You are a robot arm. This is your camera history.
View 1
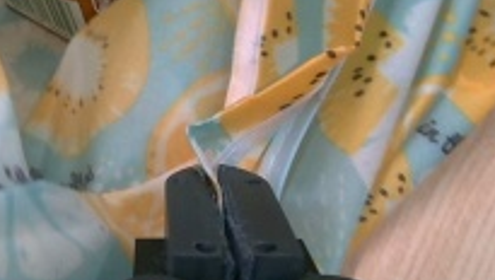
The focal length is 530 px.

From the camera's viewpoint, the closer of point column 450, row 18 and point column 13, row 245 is point column 13, row 245.
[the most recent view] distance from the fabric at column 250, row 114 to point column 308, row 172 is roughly 17 mm
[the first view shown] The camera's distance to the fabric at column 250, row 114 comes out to 105 mm.
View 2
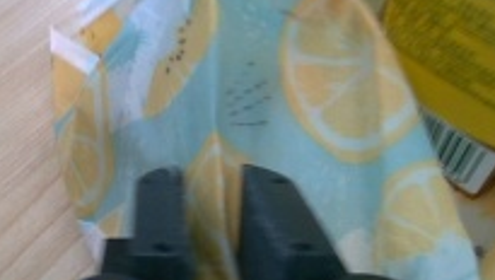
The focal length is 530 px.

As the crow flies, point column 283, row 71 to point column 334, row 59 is 11 mm.
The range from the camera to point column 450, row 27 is 125 mm.
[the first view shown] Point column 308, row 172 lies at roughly 109 mm from the camera.
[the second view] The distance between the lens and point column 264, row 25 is 122 mm.
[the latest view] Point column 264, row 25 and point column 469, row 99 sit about 52 mm from each other.
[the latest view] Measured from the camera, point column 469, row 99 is 134 mm away.
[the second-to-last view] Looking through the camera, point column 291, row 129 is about 111 mm away.
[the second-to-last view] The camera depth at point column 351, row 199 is 103 mm.
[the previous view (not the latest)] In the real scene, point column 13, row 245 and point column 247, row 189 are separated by 48 mm, point to point.
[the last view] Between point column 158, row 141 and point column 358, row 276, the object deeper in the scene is point column 158, row 141.
